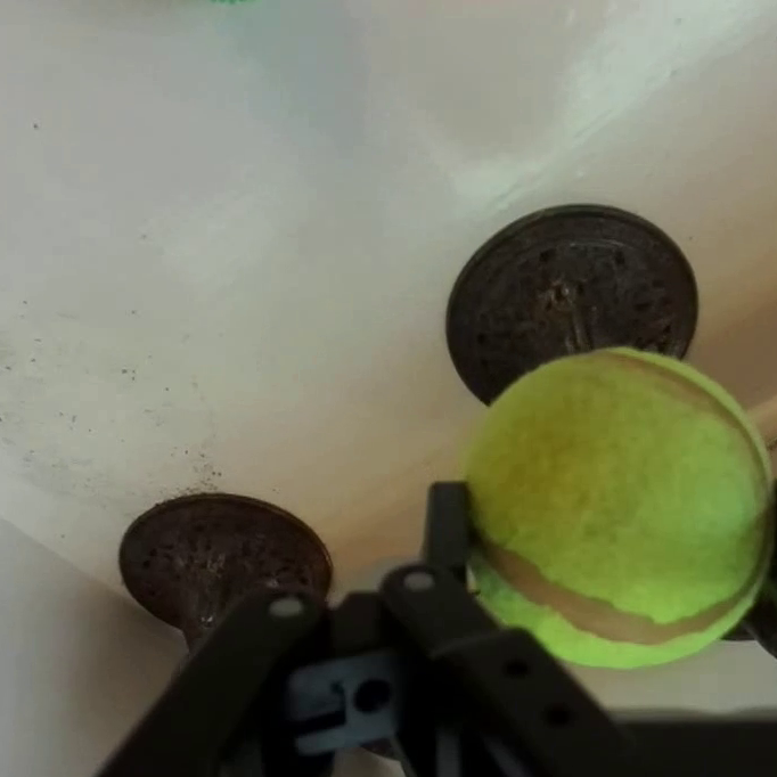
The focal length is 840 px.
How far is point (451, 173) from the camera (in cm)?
27.1
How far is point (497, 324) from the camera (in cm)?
29.4
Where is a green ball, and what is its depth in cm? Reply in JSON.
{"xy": [615, 491], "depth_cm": 13.8}
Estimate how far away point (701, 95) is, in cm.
26.0
